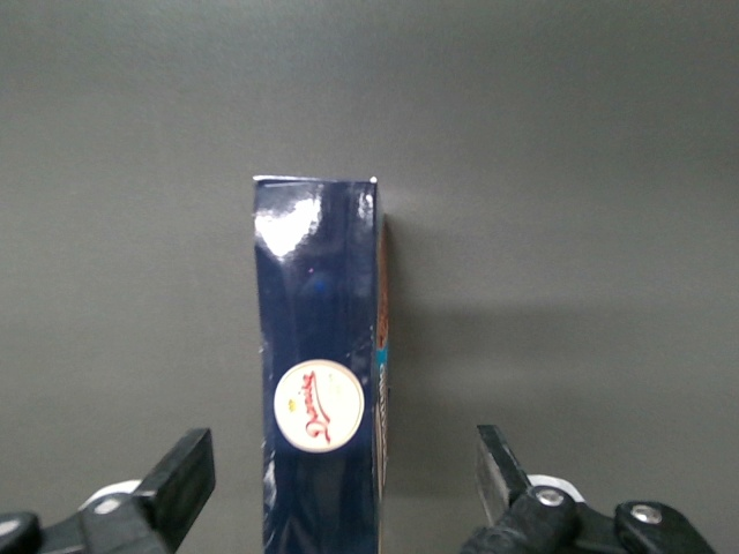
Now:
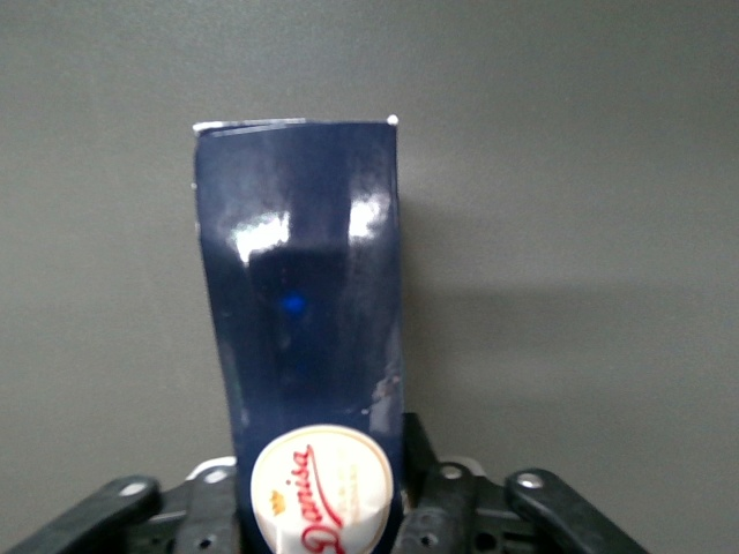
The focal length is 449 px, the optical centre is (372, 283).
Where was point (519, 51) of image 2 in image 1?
[488, 107]
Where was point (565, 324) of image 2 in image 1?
[524, 319]
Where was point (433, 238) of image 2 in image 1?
[421, 250]
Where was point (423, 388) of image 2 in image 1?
[412, 368]
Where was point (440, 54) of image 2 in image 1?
[427, 109]
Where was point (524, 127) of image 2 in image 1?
[492, 165]
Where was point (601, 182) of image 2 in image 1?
[551, 208]
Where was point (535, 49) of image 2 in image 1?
[500, 105]
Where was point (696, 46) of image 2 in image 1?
[623, 106]
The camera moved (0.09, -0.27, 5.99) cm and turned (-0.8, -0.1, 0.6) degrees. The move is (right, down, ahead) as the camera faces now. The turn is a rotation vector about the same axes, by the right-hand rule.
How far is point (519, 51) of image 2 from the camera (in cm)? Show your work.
Match in image 1: (488, 107)
Lens distortion: small
Without the rotation = (488, 107) rotated by (0.8, 0.1, -0.6) degrees = (488, 98)
Parallax in y = 98 - 51 = 47 px
Pixels from centre = 98 - 283 = -185 px
Depth = (focal length * move down - pixels from centre * move ahead) / parallax = (449 * (-0.27) - (-185) * 5.99) / 47 = (-121.23 - (-1108.15)) / 47 = 986.92 / 47 = 21.0 cm
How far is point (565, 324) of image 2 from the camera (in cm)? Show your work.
Match in image 1: (524, 319)
Lens distortion: small
Without the rotation = (524, 319) rotated by (0.8, 0.1, -0.6) degrees = (525, 311)
Parallax in x = 525 - 565 = -40 px
Pixels from centre = 525 - 372 = 153 px
Depth = (focal length * move right - pixels from centre * move ahead) / parallax = (449 * 0.09 - 153 * 5.99) / (-40) = (40.41 - 916.47) / (-40) = -876.06 / (-40) = 21.9 cm
